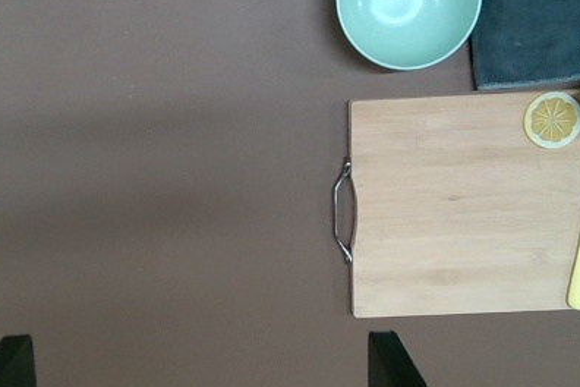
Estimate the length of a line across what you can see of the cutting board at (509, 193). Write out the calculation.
Physical size ~ 23.6 cm
Opposite edges: (506, 95), (514, 311)
Size in the image = sqrt((514 - 506)**2 + (311 - 95)**2) = 216 px
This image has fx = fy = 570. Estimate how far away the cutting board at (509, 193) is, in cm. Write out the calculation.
Distance from the camera = focal length * physical size / size in the image = 570 * 23.6 / 216 = 62.3 cm
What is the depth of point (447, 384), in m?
0.63
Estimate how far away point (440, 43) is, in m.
0.54
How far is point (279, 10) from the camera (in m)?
0.57
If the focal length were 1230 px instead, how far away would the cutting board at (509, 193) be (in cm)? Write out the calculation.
Distance from the camera = focal length * physical size / size in the image = 1230 * 23.6 / 216 = 134.4 cm
